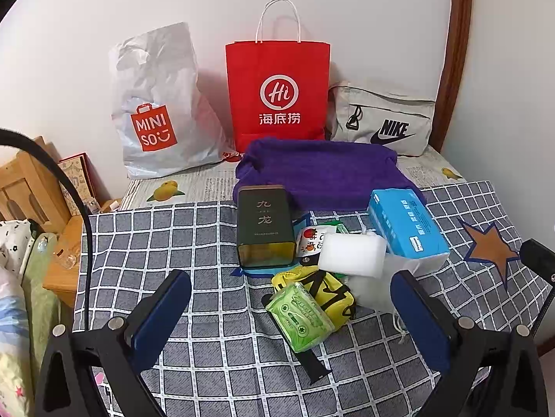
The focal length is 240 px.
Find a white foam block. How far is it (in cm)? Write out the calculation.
Pixel: (345, 253)
Edge pixels: (350, 274), (354, 234)
Size in pixels = √((354 − 350)² + (274 − 234)²) = 40 px
Real size ≈ 5.0 cm
Distance = focal length × real size / size in pixels = 240 × 5.0 / 40 = 30.0 cm
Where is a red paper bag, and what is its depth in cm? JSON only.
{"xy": [276, 80], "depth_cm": 47.5}
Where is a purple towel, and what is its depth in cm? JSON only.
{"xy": [324, 174], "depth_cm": 52.3}
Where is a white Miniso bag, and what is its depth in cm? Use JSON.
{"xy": [169, 129], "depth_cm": 41.4}
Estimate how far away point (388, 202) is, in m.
0.382
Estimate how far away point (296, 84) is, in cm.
48.6
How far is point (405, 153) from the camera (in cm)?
62.4
